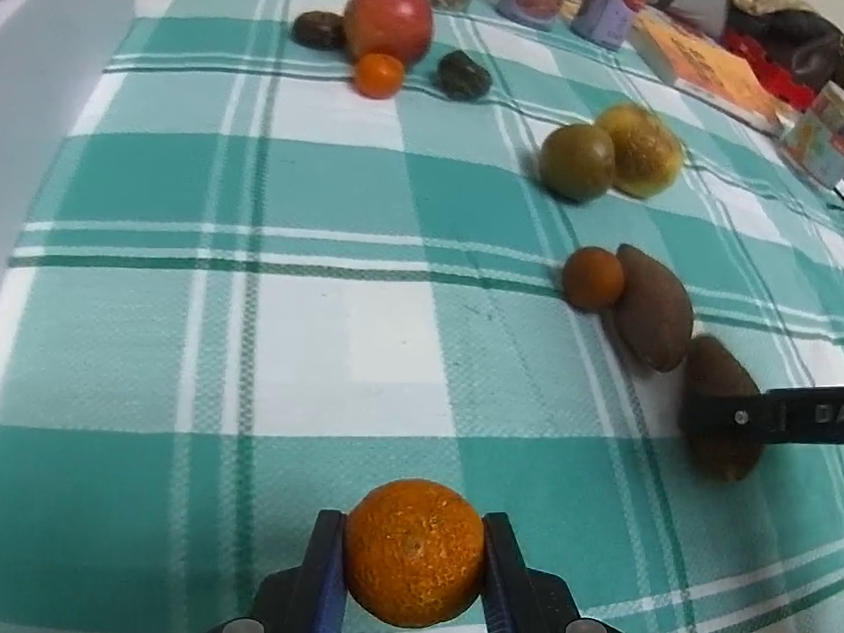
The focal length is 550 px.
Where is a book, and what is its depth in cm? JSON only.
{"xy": [681, 56], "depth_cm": 52.5}
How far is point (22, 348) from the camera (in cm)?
17.9
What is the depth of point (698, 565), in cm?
20.8
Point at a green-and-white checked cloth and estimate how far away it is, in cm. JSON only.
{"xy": [280, 293], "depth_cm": 22.3}
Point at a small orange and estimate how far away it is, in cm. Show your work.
Position in the image: (413, 535)
Edge pixels: (414, 480), (414, 627)
Size in pixels = 627 - 480 = 147 px
Actual size ~ 3.1 cm
Distance = focal length * actual size / size in pixels = 550 * 3.1 / 147 = 11.6 cm
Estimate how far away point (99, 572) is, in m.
0.150
